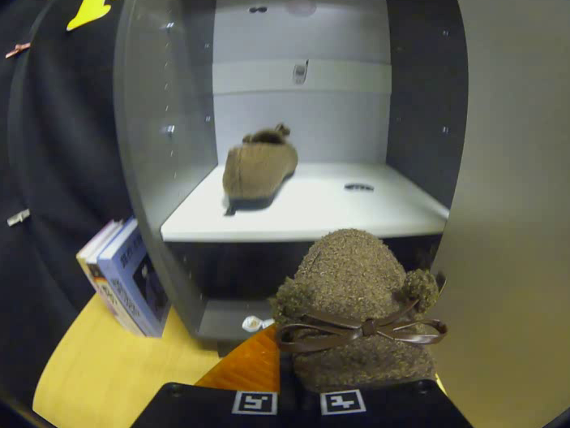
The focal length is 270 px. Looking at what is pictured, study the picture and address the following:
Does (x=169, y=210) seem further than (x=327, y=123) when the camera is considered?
No

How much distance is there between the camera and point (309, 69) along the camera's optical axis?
428 millimetres

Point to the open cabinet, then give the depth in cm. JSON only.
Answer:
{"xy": [157, 113], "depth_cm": 25.4}

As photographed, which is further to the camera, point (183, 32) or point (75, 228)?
point (75, 228)

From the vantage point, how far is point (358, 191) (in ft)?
1.19

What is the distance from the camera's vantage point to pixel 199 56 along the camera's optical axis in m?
0.35

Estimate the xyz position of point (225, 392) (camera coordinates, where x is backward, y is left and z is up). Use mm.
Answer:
(-69, 21, -69)

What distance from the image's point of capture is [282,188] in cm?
37.6

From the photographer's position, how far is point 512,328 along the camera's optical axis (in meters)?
0.16

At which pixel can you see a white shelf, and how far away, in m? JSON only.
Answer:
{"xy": [336, 212], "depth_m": 0.302}

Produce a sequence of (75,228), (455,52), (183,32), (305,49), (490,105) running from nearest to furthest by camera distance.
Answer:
(490,105) → (455,52) → (183,32) → (305,49) → (75,228)

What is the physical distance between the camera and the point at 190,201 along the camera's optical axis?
1.111 feet

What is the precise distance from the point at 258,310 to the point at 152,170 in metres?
0.27

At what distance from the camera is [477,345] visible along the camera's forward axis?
0.21 meters

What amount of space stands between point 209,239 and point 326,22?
48.2 cm

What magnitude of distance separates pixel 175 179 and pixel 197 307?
0.21m

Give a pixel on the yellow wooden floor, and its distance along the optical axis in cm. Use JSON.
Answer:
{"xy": [117, 373], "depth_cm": 33.9}

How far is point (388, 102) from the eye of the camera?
44.9 centimetres

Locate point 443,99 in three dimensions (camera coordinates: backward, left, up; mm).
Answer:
(-272, -204, 173)

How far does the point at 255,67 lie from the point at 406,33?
0.28m
